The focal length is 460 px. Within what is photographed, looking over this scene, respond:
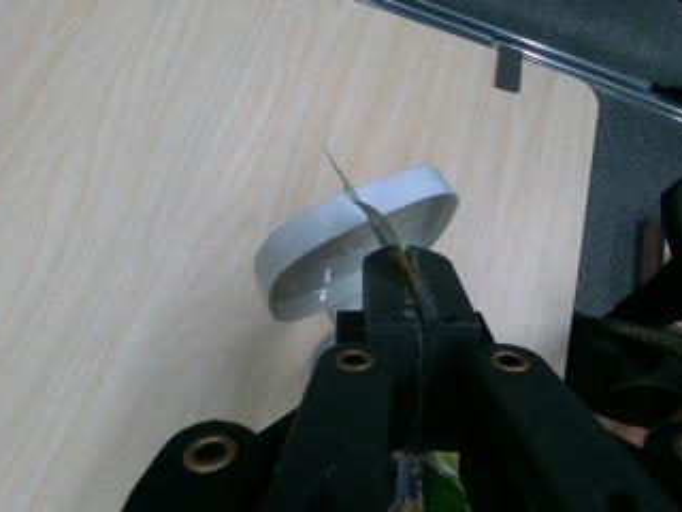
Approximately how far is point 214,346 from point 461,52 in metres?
0.31

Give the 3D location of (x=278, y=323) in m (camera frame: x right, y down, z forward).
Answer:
(-0.040, 0.043, 0.301)

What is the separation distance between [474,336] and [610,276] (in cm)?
115.2

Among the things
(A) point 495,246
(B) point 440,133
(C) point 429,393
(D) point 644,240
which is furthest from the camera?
(D) point 644,240

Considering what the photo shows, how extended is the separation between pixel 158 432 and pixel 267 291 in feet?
0.58

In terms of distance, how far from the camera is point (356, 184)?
1.117 ft

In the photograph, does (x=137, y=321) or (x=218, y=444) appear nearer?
(x=218, y=444)

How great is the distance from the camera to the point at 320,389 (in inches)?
2.58

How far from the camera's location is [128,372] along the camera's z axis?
0.28 m

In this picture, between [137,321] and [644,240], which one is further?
[644,240]

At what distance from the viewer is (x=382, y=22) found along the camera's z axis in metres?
0.39

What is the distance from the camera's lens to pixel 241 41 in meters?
0.37

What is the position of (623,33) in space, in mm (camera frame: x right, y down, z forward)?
(820, -647, 1295)

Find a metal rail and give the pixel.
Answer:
(550,65)

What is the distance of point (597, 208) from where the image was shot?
3.629 feet

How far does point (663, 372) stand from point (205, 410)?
0.839ft

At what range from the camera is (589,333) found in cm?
36.4

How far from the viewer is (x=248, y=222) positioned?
32.1 centimetres
